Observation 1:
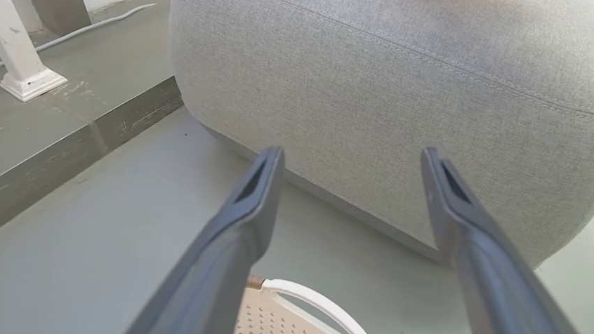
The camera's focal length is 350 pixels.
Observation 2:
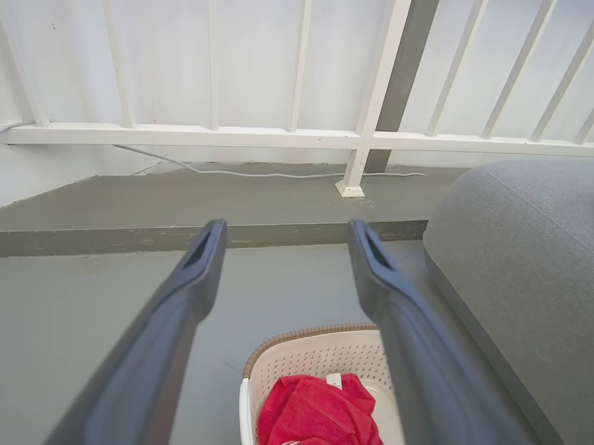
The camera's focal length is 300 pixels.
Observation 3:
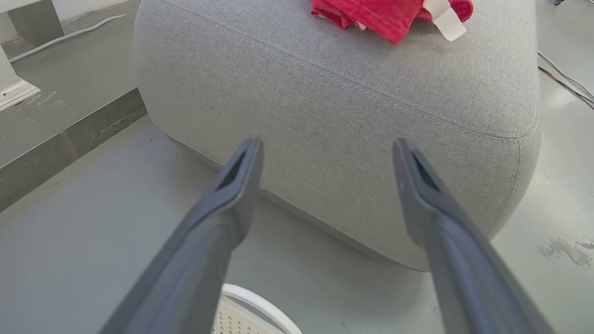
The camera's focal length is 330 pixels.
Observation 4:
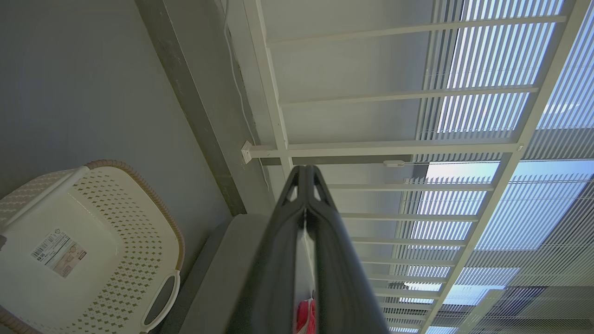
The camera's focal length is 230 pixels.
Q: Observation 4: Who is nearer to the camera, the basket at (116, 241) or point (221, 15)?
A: The basket at (116, 241)
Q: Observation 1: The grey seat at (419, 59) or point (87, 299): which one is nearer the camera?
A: The grey seat at (419, 59)
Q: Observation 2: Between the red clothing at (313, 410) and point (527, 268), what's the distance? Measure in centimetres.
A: 38.2 cm
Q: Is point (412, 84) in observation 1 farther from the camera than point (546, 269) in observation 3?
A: No
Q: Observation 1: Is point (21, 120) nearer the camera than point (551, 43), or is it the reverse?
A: Point (551, 43)
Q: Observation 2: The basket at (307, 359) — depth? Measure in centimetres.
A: 48.3 cm
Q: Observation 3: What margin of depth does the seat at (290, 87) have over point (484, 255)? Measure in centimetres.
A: 28.0 cm
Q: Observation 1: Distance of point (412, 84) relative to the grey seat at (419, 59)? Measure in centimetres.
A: 2.3 cm
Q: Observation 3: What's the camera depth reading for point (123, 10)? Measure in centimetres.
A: 81.8 cm
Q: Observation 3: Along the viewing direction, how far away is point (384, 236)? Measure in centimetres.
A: 40.7 cm
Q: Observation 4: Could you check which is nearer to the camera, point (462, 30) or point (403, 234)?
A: Point (462, 30)
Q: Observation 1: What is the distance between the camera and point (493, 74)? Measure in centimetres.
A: 27.3 cm
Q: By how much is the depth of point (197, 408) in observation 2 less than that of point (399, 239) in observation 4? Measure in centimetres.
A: 71.1 cm
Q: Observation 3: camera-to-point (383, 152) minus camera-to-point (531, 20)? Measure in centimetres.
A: -13.5 cm
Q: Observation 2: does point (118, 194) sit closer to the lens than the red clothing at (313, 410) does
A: No
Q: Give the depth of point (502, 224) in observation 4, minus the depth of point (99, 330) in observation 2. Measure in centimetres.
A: 58.8 cm
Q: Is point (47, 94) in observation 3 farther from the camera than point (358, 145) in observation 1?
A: Yes
